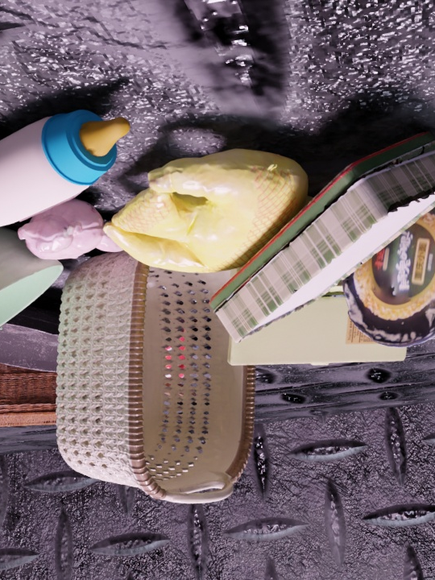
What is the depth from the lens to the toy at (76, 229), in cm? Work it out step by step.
Opposite edges: (18, 236), (103, 222)
Actual span across the view: about 7.0 cm
Apparent span = sqrt((103 - 18)^2 + (236 - 222)^2) = 86 px
Focal length: about 740 px
Distance from the camera = focal length * actual span / apparent span = 740 * 7.0 / 86 = 60.2 cm
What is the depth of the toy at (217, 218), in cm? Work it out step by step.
Opposite edges: (118, 211), (299, 210)
Actual span across the view: about 13.8 cm
Apparent span = sqrt((299 - 118)^2 + (211 - 210)^2) = 181 px
Distance from the camera = focal length * actual span / apparent span = 740 * 13.8 / 181 = 56.4 cm
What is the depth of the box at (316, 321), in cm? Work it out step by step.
Opposite edges: (228, 358), (406, 350)
Actual span across the view: about 17.1 cm
Apparent span = sqrt((406 - 228)^2 + (358 - 350)^2) = 178 px
Distance from the camera = focal length * actual span / apparent span = 740 * 17.1 / 178 = 71.1 cm
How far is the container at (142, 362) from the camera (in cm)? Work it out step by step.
Opposite edges: (155, 268), (155, 499)
Actual span across the view: about 22.1 cm
Apparent span = 499 - 268 = 231 px
Distance from the camera = focal length * actual span / apparent span = 740 * 22.1 / 231 = 70.8 cm
